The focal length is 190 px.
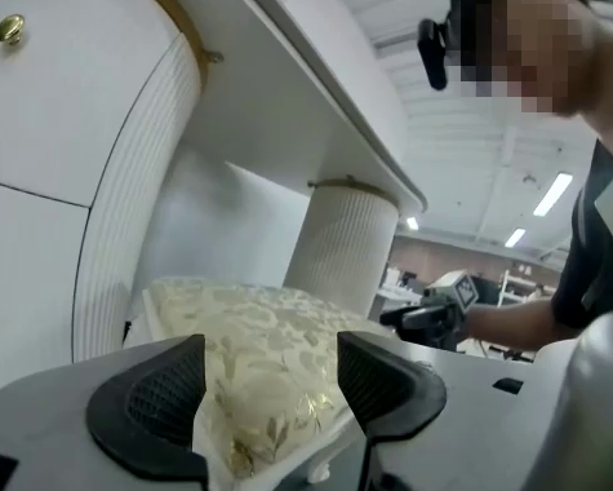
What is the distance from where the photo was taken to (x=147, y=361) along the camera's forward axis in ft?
0.169

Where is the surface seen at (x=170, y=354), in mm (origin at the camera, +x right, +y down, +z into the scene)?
(-53, 46, 61)

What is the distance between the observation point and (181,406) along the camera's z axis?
0.201 ft

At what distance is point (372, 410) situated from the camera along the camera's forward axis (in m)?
0.072

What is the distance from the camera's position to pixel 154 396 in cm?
4.6

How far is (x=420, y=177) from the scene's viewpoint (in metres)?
3.675

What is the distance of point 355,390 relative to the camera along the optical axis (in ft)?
0.271

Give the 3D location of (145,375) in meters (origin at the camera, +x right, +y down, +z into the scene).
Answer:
(-0.051, 0.044, 0.044)

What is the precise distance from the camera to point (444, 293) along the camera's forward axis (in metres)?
0.377

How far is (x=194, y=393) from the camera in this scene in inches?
2.83

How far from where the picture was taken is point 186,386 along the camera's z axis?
6.6cm
